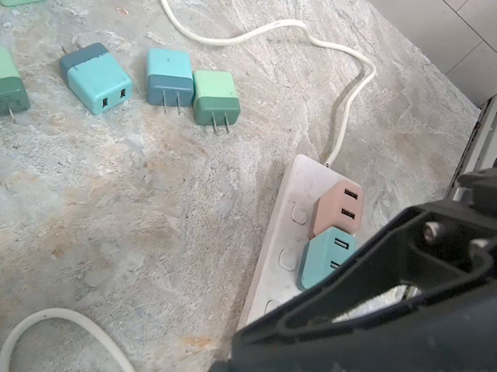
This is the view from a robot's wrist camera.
Horizontal move in the image needed to bring the teal plug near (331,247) to the blue cube socket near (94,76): left.
The blue square socket block near (171,74) is offset from the white power strip near (310,178), in the camera's directions, by 13.1 centimeters to the left, 9.1 centimeters up and 1.0 centimeters back.
For the white power strip versus the teal plug in the camera frame, the vertical direction is up.
